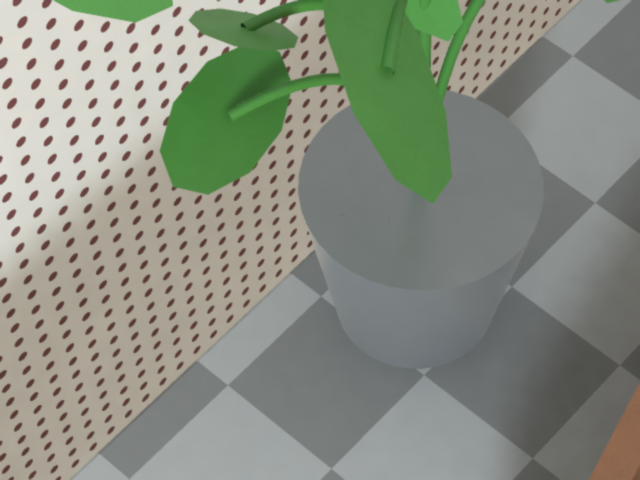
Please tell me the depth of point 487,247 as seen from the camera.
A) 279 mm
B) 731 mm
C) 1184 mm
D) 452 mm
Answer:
B
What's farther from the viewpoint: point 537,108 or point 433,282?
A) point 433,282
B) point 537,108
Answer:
B
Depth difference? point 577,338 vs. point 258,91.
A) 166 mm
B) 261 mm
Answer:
A
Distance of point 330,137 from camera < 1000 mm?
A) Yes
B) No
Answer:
A
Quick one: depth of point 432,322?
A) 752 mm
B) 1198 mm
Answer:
A
